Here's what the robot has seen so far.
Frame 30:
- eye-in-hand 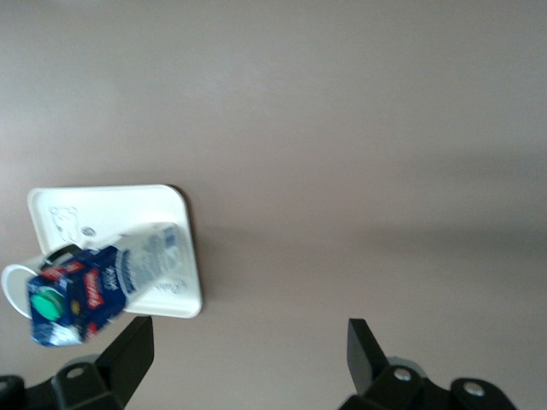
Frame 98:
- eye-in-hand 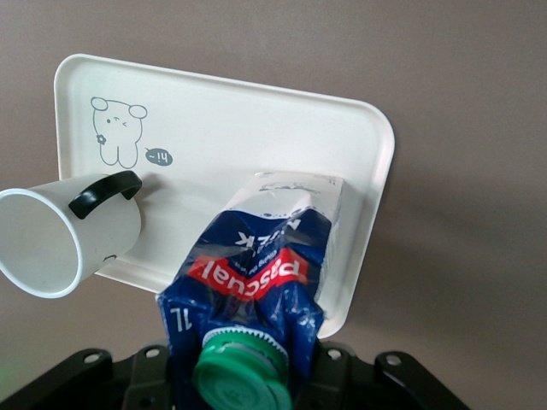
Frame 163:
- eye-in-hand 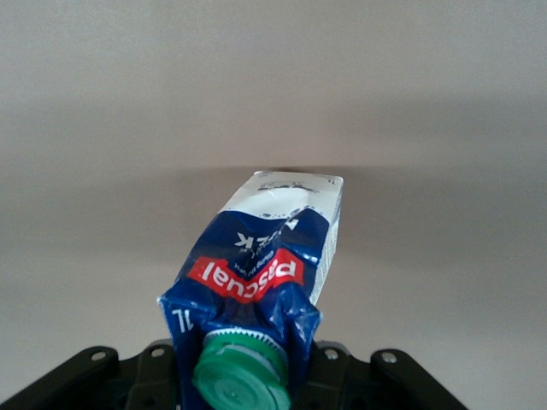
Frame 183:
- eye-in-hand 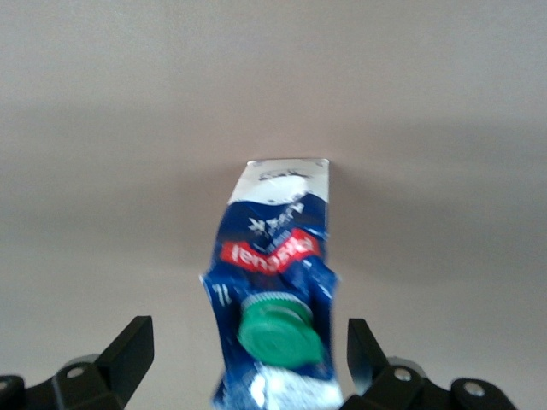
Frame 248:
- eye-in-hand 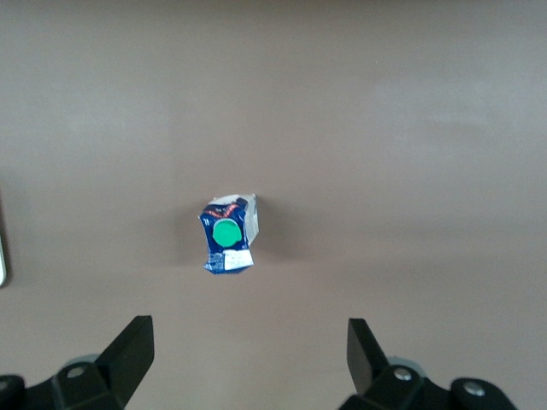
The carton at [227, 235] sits 40 cm from the camera.
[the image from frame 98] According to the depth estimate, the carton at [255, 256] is 14 cm from the camera.
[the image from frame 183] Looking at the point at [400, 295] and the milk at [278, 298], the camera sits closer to the milk at [278, 298].
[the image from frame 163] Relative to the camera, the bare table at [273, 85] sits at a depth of 28 cm.
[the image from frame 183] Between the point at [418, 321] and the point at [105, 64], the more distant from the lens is the point at [418, 321].
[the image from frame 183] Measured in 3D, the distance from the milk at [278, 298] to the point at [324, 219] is 6 cm.
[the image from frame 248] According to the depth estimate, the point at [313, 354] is 64 cm from the camera.
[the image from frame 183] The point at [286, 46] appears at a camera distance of 27 cm.
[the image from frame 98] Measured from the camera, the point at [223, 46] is 27 cm away.
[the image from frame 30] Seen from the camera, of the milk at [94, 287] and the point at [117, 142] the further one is the point at [117, 142].
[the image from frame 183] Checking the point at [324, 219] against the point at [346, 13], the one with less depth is the point at [324, 219].
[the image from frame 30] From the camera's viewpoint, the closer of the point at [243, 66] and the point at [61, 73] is the point at [243, 66].
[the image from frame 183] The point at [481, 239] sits 32 cm from the camera.
